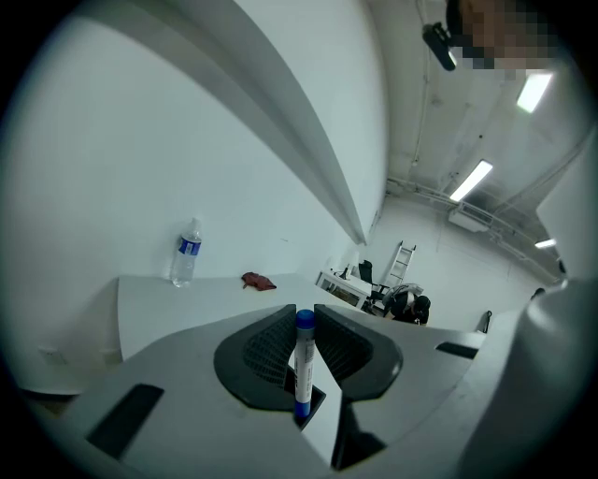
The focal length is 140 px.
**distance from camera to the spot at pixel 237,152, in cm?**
39.5 cm

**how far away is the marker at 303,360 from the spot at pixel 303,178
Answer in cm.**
74.6 cm

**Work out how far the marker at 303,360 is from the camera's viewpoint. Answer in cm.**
9.8 cm

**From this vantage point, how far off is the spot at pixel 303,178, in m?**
0.712 m

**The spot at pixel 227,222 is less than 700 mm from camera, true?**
Yes

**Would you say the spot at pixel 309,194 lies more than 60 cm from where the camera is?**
Yes

